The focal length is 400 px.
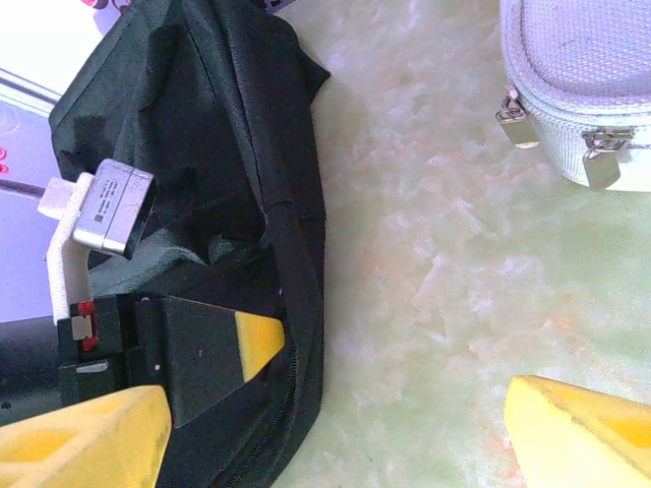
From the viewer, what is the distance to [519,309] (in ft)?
0.67

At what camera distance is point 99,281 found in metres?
0.31

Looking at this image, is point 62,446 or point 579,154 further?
point 579,154

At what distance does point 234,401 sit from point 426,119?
0.700 feet

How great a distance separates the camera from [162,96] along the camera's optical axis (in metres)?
0.30

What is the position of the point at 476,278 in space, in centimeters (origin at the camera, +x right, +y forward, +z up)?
(8.3, 22.1, -1.9)

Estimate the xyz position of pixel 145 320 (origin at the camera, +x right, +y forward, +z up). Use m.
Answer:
(-0.079, 0.172, -0.033)

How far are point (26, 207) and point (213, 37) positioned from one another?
20.01 inches

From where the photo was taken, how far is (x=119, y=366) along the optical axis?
0.16 meters

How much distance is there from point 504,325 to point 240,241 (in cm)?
17.3

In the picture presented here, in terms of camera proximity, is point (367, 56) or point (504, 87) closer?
point (504, 87)

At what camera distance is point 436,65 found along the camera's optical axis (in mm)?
261

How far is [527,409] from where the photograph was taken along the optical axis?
0.275ft

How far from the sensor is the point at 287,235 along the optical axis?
0.23 metres

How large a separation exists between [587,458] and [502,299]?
0.15 meters

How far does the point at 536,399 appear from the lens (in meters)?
0.08

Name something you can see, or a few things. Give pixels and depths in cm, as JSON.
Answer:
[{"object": "bag", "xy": [204, 122], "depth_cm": 28.8}, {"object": "white zip case", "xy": [580, 92], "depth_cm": 12.0}]

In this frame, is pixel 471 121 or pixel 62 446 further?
pixel 471 121
